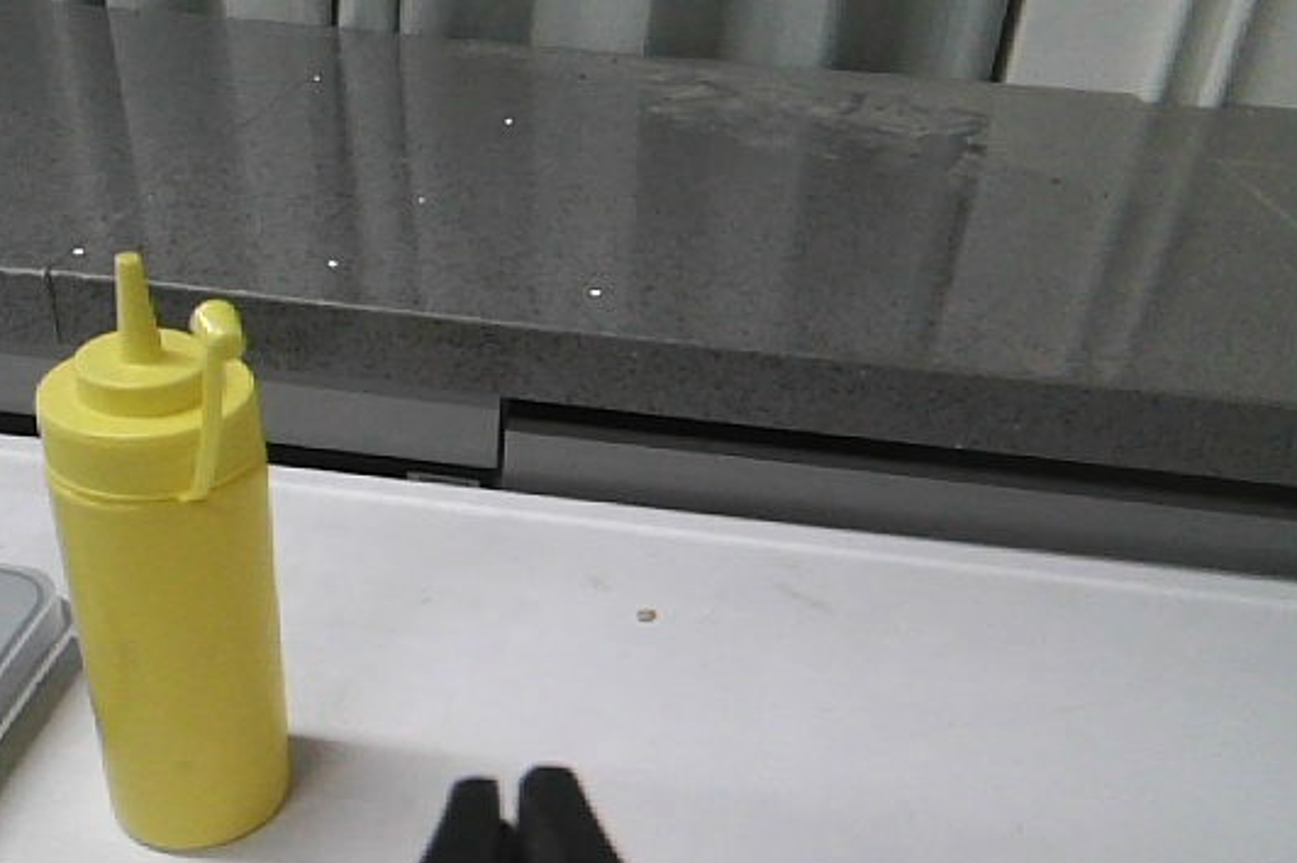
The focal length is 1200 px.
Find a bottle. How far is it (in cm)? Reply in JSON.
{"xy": [147, 418], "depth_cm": 32.9}
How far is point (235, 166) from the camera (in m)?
0.74
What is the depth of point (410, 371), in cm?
58.4
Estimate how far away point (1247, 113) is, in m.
0.99
